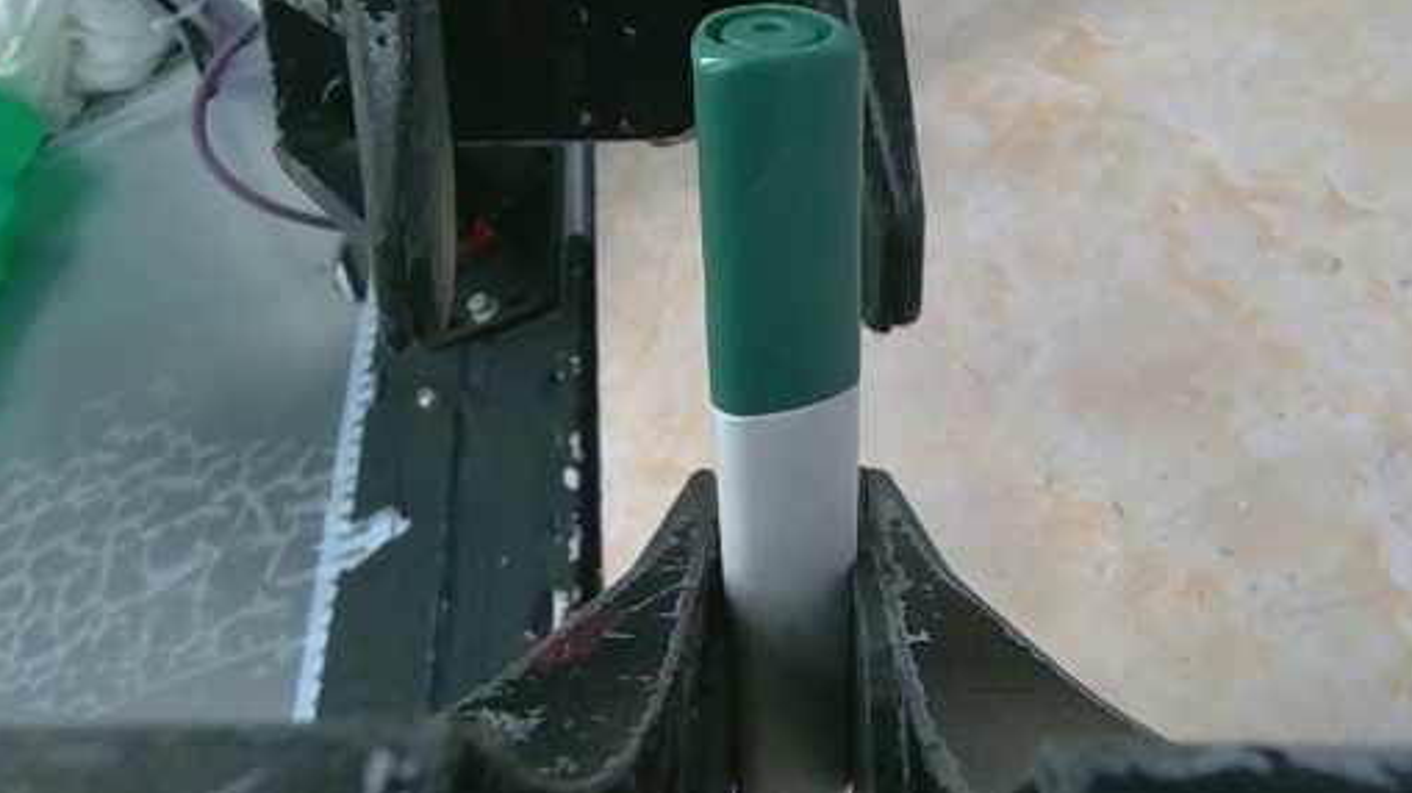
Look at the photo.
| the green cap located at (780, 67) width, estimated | 1.2 centimetres. |
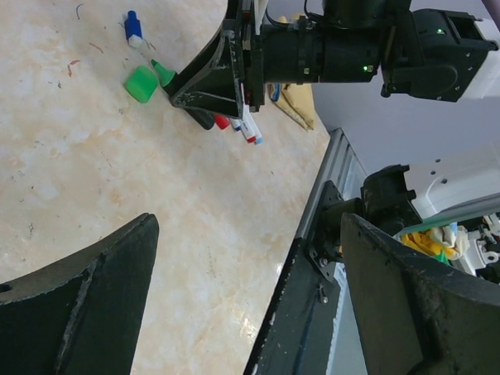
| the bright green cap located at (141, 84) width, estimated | 2.6 centimetres. |
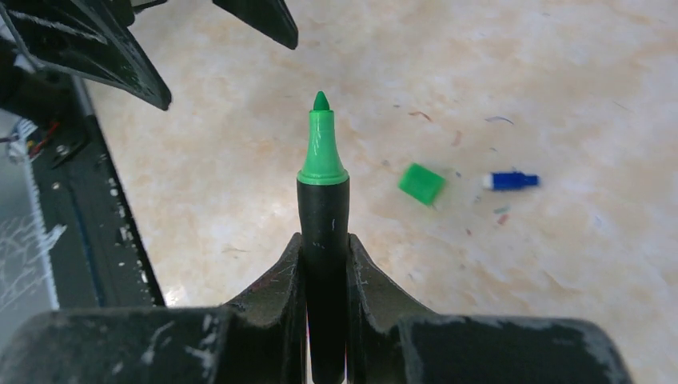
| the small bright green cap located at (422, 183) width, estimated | 3.2 centimetres. |
